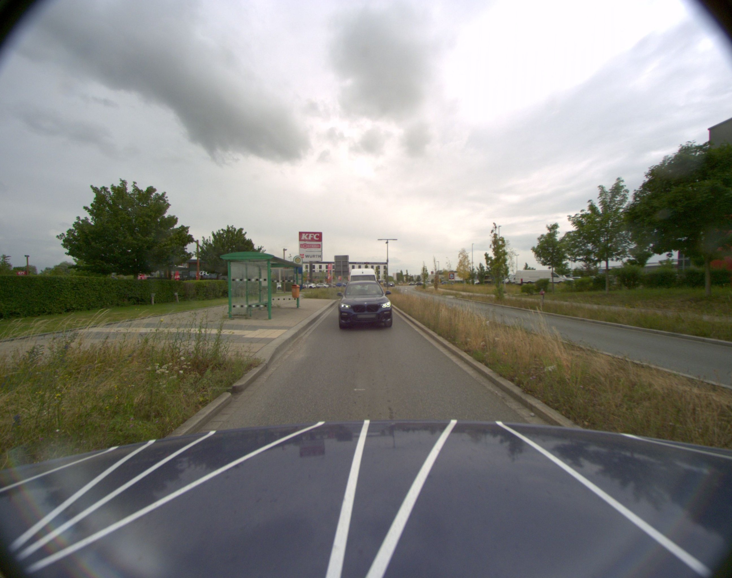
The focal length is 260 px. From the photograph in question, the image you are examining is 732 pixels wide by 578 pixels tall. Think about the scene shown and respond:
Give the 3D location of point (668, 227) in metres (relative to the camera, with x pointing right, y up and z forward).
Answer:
(15.08, 3.19, 12.86)

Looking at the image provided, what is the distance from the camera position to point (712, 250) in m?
13.1

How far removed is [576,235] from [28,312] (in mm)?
30926

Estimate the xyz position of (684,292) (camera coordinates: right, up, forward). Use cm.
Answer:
(1895, -6, 1535)

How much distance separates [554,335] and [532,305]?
7214mm

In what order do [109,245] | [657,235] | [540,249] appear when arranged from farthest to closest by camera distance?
[540,249] → [657,235] → [109,245]

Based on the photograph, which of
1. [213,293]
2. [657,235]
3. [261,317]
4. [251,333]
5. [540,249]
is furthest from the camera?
[540,249]

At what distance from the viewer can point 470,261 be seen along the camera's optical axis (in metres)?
44.7

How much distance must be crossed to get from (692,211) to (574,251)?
6748 millimetres

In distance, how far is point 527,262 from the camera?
69300 millimetres

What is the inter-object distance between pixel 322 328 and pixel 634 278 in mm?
26767

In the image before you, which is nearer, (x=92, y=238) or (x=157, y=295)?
(x=92, y=238)

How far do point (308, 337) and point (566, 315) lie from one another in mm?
11589

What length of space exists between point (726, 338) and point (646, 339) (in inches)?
57.4

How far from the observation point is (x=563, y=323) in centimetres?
1067

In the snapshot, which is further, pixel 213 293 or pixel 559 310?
pixel 213 293

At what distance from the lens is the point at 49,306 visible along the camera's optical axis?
30.7 feet

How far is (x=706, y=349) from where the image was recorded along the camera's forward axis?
6735 mm

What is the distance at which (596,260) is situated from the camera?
18795 mm

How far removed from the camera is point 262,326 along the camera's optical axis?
355 inches

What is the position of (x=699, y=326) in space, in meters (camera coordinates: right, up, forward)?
(10.48, -1.11, 8.10)

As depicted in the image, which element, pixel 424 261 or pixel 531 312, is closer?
pixel 531 312

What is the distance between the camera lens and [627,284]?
70.9 ft
